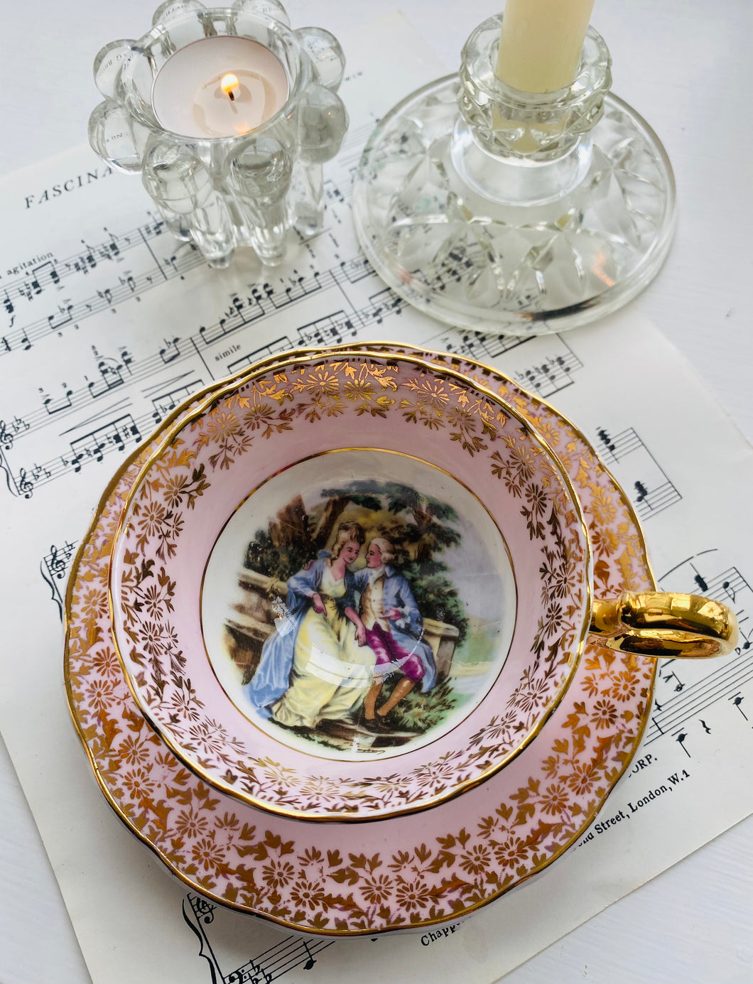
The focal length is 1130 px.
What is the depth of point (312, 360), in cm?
27.6
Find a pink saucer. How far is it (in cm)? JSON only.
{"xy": [397, 846], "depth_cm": 27.2}
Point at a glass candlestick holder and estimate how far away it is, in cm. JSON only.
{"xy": [516, 198], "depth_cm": 33.2}
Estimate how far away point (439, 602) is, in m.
0.29
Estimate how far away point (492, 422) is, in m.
0.27
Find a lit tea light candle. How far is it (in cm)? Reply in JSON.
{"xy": [219, 87], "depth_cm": 31.2}
